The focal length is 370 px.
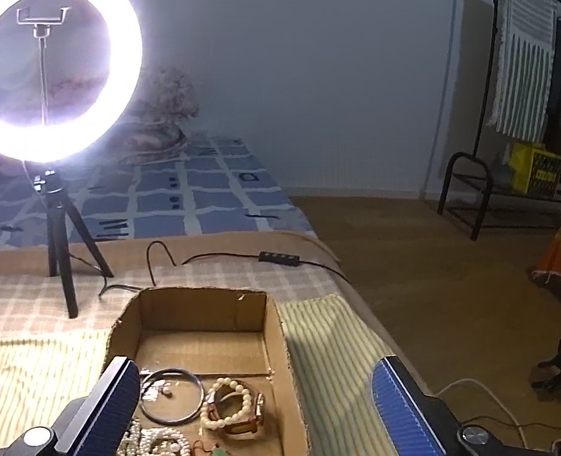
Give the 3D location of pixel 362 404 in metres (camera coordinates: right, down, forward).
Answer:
(0.091, 0.187, 0.357)

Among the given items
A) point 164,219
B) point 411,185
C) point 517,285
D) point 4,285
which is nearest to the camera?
point 4,285

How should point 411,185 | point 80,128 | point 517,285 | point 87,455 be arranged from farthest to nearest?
point 411,185 > point 517,285 > point 80,128 > point 87,455

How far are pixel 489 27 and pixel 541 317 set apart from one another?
172.0 centimetres

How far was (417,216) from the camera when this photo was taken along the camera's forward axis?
6.171ft

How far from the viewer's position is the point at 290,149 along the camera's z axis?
185.0 centimetres

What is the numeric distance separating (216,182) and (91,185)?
37.0 cm

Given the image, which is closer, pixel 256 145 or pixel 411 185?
pixel 256 145

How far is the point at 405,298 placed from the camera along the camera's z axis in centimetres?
118.2

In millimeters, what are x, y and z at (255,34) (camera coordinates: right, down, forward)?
(-105, -914, 1563)

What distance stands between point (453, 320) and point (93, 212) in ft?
3.610

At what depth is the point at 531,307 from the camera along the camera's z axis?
45.87 inches

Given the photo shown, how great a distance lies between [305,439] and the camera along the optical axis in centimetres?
25.4

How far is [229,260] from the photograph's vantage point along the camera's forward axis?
621mm

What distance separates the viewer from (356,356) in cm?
42.5

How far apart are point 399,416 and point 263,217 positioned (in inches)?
30.23

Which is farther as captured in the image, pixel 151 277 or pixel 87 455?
pixel 151 277

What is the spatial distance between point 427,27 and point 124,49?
188.5 cm

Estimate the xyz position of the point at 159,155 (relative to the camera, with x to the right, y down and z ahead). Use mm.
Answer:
(-408, -255, 1200)

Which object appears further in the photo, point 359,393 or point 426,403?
point 359,393

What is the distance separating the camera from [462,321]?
1080 mm

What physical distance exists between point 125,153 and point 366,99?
125.8cm

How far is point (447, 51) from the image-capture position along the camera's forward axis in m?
1.786
